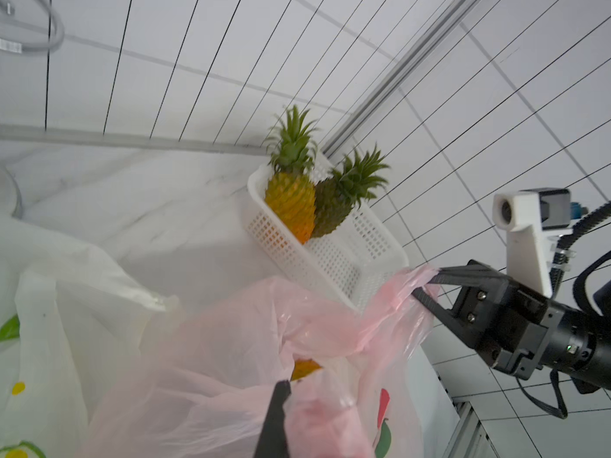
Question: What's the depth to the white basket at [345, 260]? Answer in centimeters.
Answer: Estimated at 69.1 cm.

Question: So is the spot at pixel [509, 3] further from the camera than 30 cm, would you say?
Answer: yep

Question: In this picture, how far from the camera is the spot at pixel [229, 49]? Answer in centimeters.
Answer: Close to 48.3 cm.

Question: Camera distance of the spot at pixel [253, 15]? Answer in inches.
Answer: I'd estimate 17.8 in.

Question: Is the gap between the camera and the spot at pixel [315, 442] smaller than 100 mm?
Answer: yep

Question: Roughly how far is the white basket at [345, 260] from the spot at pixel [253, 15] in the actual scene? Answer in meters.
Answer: roughly 0.482 m

